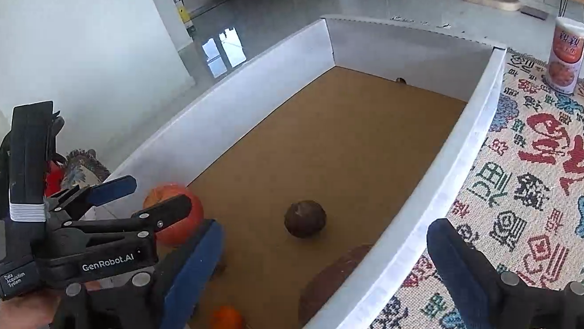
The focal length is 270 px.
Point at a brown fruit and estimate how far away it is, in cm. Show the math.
Location: (305, 218)
Opposite edges: (284, 219), (325, 219)
Size in the image = 325 - 284 = 41 px
Physical size ≈ 3.9 cm
Distance from the camera = focal length * physical size / size in the image = 270 * 3.9 / 41 = 25.7 cm
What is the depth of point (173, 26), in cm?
258.7
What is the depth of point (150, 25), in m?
1.42
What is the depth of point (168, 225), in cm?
14.2
